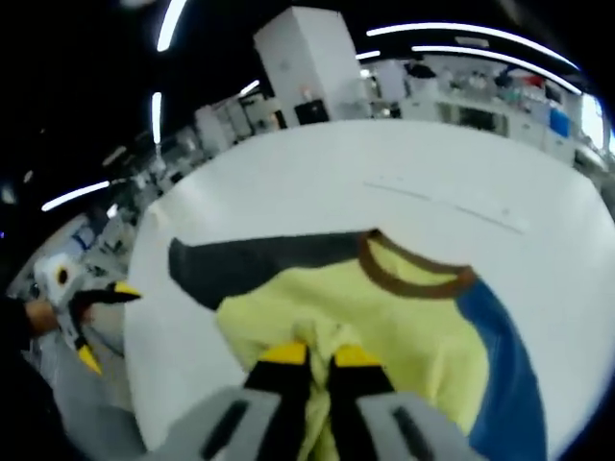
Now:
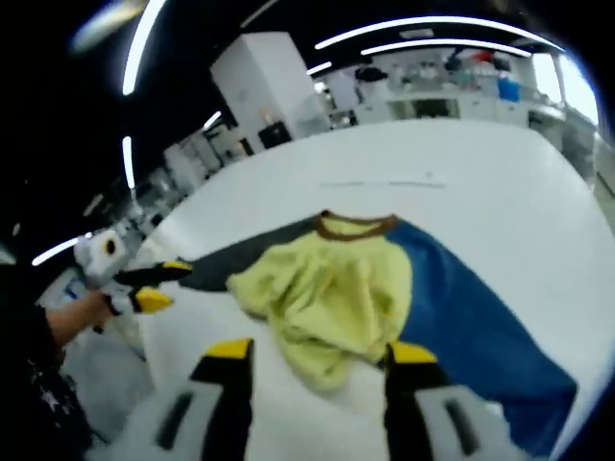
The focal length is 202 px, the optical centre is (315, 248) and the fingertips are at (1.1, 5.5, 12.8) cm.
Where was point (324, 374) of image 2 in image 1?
out of view
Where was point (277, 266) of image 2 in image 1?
[291, 303]
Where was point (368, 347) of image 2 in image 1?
out of view
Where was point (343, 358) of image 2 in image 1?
out of view
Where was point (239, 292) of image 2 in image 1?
[231, 328]
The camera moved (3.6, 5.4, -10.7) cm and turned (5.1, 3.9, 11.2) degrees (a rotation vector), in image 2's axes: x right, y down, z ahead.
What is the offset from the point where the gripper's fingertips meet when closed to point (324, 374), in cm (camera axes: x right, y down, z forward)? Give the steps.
Match in image 1: out of view, so can't triangulate
Depth ≈ 14.5 cm
Right of the camera ≈ 0.7 cm
Down from the camera ≈ 10.5 cm
Offset = (right, down, depth) − fingertips = (0.7, 10.5, 14.5) − (1.1, 5.5, 12.8) = (-0.4, 5.0, 1.7) cm
Between the fingers? no
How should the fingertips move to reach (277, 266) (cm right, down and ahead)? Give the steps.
Match in image 1: (291, 303)
Lens distortion: small
Corrected for the turn = (291, 303) rotated by (-5.1, -3.9, -11.2) degrees = (289, 329)
Shift in y = 329 − 266 = 63 px
Pixels from centre = 329 − 248 = 81 px
Depth = (focal length × move down − pixels from centre × move ahead) / shift = (202 × 5.4 − 81 × (-10.7)) / 63 = (1090.8 − (-866.7)) / 63 = 1957.5 / 63 = 31.1 cm
Right of the camera ≈ -6.0 cm
Down from the camera ≈ 2.8 cm
Offset = (right, down, depth) − fingertips = (-6.0, 2.8, 31.1) − (1.1, 5.5, 12.8) = (-7.1, -2.7, 18.3) cm
Between the fingers? no
